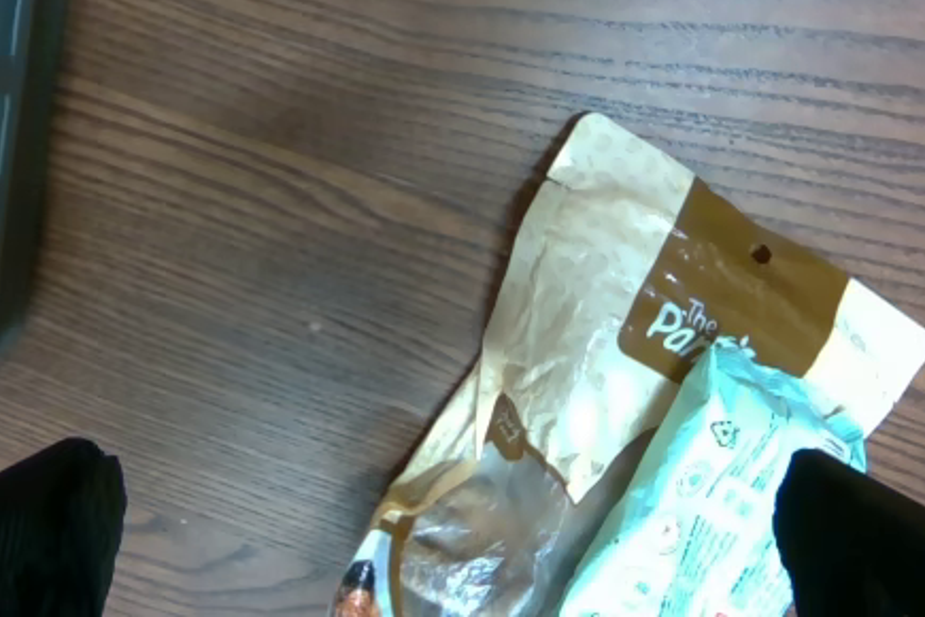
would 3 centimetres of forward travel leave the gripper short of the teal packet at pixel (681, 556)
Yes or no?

Yes

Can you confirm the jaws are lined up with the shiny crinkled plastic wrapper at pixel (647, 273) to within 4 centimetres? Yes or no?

No

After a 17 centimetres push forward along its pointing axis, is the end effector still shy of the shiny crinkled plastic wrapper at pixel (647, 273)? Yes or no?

No

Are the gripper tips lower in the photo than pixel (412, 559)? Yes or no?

No

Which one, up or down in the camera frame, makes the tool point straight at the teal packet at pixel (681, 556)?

Down

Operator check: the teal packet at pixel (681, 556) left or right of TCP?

Right

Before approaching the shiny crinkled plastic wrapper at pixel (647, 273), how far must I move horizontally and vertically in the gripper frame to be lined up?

Right: 6.7 centimetres, then down: 3.5 centimetres

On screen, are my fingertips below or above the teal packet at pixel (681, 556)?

Above

